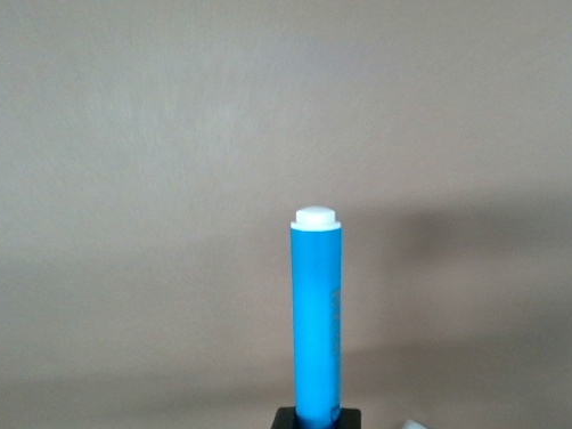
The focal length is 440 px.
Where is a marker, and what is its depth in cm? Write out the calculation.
Position in the image: (316, 228)
Endpoints: (295, 377), (338, 377)
Apparent size = 338 - 295 = 43 px
Real size ≈ 1.4 cm
Distance = focal length * real size / apparent size = 440 * 1.4 / 43 = 14.3 cm
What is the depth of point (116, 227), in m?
0.227
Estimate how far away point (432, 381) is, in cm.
24.3
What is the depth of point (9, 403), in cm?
25.2
